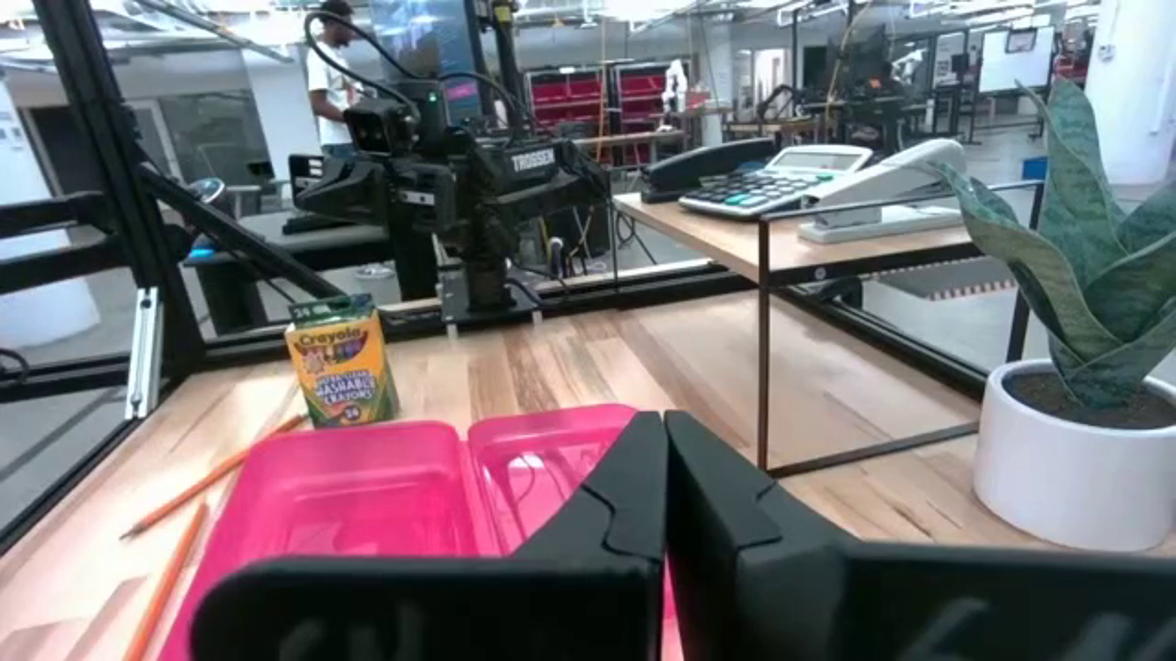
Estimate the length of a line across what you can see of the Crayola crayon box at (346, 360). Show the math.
True size ≈ 7.4 cm
Edges: (297, 372), (383, 352)
Apparent size = √((383 - 297)² + (372 - 352)²) = 88 px
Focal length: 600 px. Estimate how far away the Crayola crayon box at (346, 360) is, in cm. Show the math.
Distance from the camera = focal length · true size / apparent size = 600 · 7.4 / 88 = 50.5 cm
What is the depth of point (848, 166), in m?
0.534
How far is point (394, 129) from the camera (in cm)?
57.6
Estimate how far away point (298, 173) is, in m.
0.593
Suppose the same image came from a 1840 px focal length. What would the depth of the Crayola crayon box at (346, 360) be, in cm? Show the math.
Distance from the camera = focal length · true size / apparent size = 1840 · 7.4 / 88 = 154.7 cm
